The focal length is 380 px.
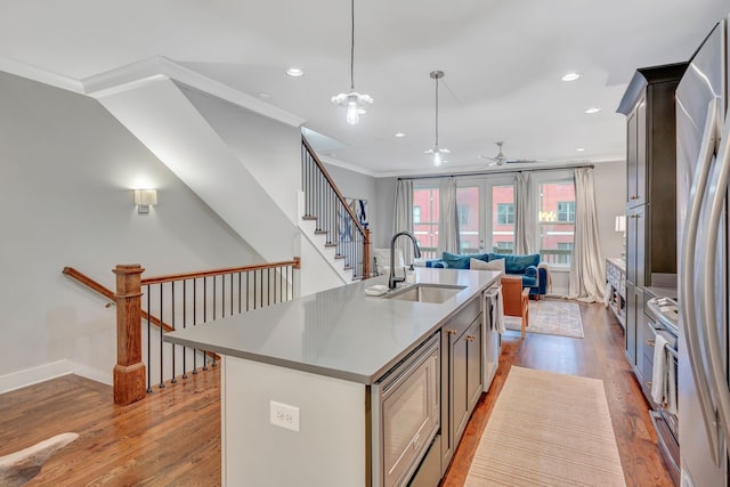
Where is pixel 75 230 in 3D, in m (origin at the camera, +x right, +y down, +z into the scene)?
(-2.78, -0.12, 3.64)

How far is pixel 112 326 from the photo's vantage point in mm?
3945

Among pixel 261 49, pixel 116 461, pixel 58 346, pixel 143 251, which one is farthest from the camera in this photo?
pixel 143 251

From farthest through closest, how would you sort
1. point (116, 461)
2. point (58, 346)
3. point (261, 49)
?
point (58, 346), point (261, 49), point (116, 461)

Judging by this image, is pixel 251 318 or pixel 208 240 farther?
pixel 208 240

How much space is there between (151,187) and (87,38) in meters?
1.85

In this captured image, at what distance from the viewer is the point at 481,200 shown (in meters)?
8.63

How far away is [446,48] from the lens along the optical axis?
2869mm

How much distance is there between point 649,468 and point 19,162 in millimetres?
5137

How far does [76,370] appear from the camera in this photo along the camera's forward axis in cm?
361

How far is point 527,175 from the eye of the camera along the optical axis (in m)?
8.05

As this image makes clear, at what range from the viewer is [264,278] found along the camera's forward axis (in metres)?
5.56

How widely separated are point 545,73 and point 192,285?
179 inches

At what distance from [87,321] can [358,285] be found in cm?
285

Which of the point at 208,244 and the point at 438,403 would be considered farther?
the point at 208,244

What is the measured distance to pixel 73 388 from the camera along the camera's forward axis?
3180 mm

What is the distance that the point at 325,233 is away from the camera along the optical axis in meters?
5.13

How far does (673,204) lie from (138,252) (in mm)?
4990

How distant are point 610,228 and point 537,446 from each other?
643 centimetres

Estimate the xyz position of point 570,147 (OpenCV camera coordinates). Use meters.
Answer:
(3.53, -1.64, 6.48)

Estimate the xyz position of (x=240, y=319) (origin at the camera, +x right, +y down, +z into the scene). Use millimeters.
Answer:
(-605, 370, 1834)

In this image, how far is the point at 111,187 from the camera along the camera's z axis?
3.95 meters
